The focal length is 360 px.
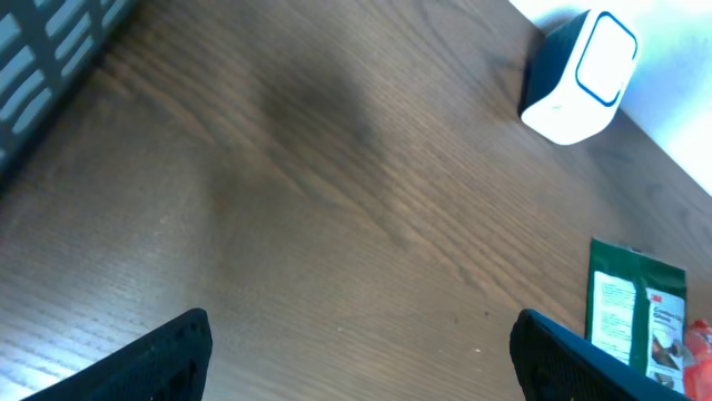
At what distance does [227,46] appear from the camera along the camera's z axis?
27.9 centimetres

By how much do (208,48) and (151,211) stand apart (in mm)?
129

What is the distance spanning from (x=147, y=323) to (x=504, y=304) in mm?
316

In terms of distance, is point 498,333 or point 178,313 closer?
point 178,313

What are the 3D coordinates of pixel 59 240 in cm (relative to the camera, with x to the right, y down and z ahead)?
(-17.9, 2.3, 21.4)

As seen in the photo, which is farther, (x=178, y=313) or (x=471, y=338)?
(x=471, y=338)

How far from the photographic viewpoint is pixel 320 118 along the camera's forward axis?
12.02 inches

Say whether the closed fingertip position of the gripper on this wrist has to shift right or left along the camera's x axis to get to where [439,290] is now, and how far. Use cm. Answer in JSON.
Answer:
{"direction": "right", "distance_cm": 7.6}

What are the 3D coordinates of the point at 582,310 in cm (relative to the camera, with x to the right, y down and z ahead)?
(26.3, 12.8, 42.1)

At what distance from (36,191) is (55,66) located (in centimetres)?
8.5

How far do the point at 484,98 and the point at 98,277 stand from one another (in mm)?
386

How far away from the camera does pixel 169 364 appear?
0.258 ft

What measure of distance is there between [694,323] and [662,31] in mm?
384

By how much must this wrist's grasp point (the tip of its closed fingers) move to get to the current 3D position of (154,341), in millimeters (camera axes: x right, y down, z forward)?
(-42, -5, -21)

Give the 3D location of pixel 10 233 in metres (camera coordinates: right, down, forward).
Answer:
(-0.199, 0.018, 0.204)

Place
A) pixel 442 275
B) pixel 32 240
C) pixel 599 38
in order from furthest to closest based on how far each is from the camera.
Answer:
pixel 599 38 → pixel 442 275 → pixel 32 240

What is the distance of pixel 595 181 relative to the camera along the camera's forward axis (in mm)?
475

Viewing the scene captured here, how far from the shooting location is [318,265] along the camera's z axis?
0.933ft

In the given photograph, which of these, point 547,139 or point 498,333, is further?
point 547,139

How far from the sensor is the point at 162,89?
253 millimetres

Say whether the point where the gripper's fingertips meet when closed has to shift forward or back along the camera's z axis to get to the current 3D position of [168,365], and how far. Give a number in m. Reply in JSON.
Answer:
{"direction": "back", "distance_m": 0.017}

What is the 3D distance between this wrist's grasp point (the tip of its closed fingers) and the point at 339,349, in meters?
0.204

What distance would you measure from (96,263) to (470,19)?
1.396 feet

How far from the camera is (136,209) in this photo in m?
0.234

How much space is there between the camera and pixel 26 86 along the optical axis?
6.15 inches

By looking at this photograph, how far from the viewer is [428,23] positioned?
0.381 meters

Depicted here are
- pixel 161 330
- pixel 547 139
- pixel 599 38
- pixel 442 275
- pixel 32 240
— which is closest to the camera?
pixel 161 330
